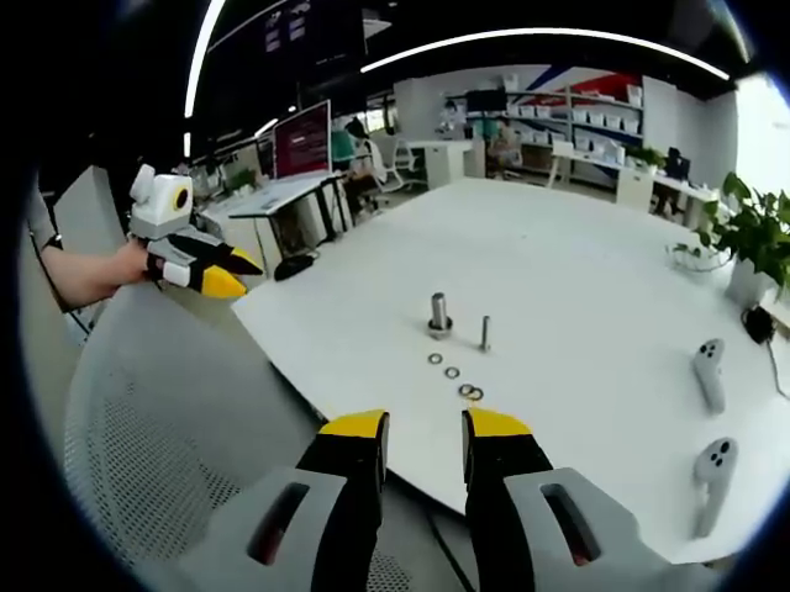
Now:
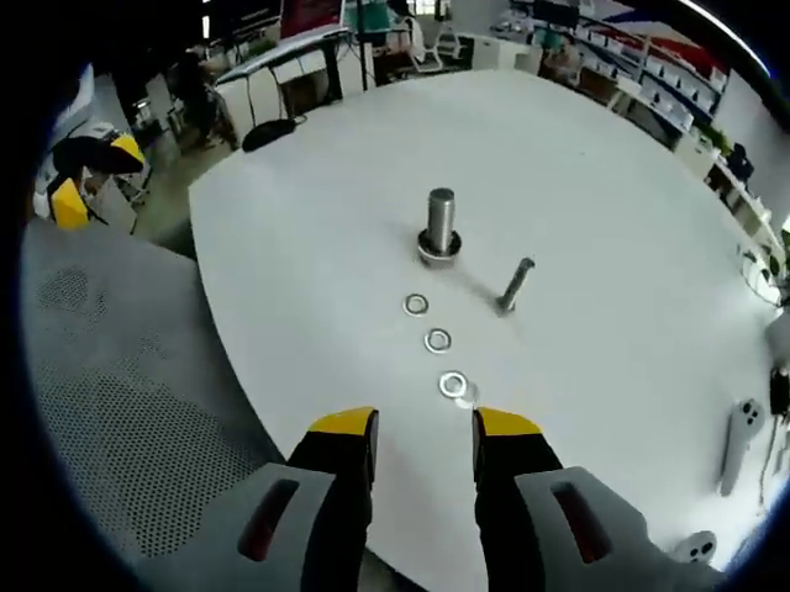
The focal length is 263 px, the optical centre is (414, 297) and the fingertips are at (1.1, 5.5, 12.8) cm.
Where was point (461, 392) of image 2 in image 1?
[477, 396]
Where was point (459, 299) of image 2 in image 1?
[459, 350]
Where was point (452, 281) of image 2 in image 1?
[452, 343]
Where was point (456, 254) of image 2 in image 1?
[450, 328]
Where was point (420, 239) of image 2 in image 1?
[429, 325]
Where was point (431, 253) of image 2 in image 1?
[437, 330]
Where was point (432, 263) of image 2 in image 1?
[438, 336]
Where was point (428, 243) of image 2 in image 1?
[434, 325]
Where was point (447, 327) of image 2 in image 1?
[455, 365]
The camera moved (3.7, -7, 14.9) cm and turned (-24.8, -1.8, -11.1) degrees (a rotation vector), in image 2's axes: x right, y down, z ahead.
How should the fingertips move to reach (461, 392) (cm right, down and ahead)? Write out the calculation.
Same point in image 1: (477, 396)
Lens distortion: small
With the camera's turn undone = (477, 396) rotated by (24.8, 1.8, 11.1) degrees = (473, 289)
Parallax in y = 289 − 392 = -103 px
Pixels from centre = 289 − 297 = -8 px
Depth = (focal length × move down − pixels from centre × move ahead) ÷ parallax = (263 × (-7) − (-8) × 14.9) ÷ (-103) = (-1841 − (-119.2)) ÷ (-103) = -1721.8 ÷ (-103) = 16.7 cm
Right of the camera ≈ 3.2 cm
Down from the camera ≈ 6.4 cm
Offset = (right, down, depth) − fingertips = (3.2, 6.4, 16.7) − (1.1, 5.5, 12.8) = (2.1, 0.9, 3.9) cm
Between the fingers? no
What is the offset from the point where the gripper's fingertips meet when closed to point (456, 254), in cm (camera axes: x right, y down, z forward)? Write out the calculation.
Same point in image 1: (450, 328)
Lens distortion: small
With the camera's turn undone = (450, 328) rotated by (24.8, 1.8, 11.1) degrees = (465, 220)
Parallax in y = 220 − 254 = -34 px
Pixels from centre = 220 − 297 = -77 px
Depth = (focal length × move down − pixels from centre × move ahead) ÷ parallax = (263 × (-7) − (-77) × 14.9) ÷ (-34) = (-1841 − (-1147.3)) ÷ (-34) = -693.7 ÷ (-34) = 20.4 cm
Right of the camera = (x − centre x) × depth ÷ focal length = (456 − 414) × 20.4 ÷ 263 = 3.3 cm
Down from the camera = (y − centre y) × depth ÷ focal length = (254 − 297) × 20.4 ÷ 263 = -3.3 cm
Offset = (right, down, depth) − fingertips = (3.3, -3.3, 20.4) − (1.1, 5.5, 12.8) = (2.2, -8.8, 7.6) cm
Between the fingers? no
